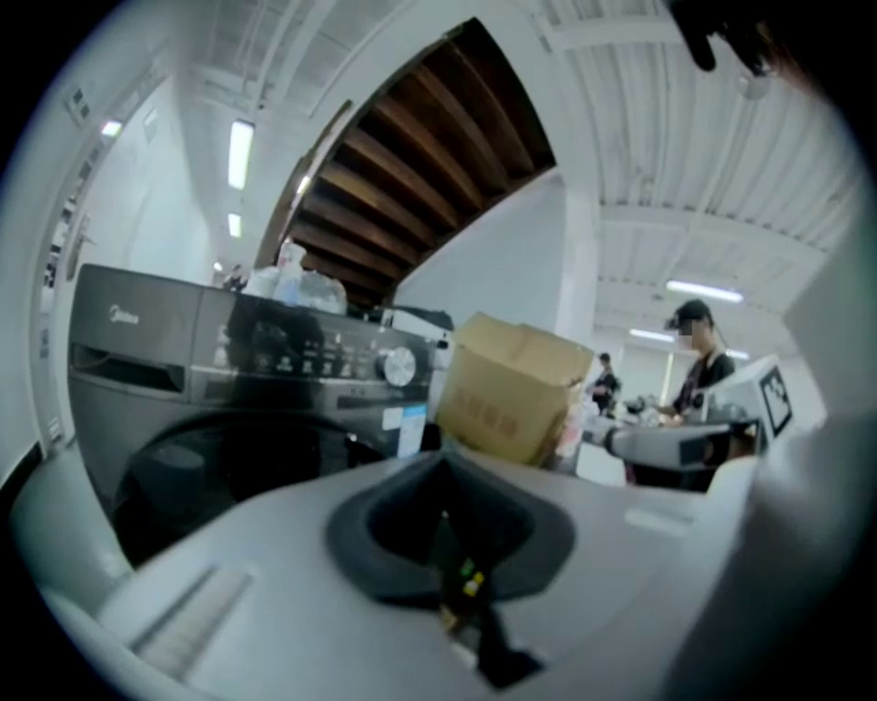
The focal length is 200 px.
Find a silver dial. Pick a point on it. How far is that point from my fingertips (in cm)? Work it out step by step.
Where the fingertips would meet: pixel (454, 445), depth ≈ 11.0 cm
Silver dial: pixel (400, 363), depth ≈ 33.2 cm
Ahead = object depth − fingertip depth = 33.2 − 11.0 = 22.2 cm
Right of the fingertips ≈ -7.3 cm
Down from the fingertips ≈ -3.3 cm
Straight-line distance = √(ahead² + right² + down²) = √(22.2² + (-7.3)² + (-3.3)²) = 23.6 cm
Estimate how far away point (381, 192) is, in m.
1.294
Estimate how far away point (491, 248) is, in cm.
163.9
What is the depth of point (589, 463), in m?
0.581
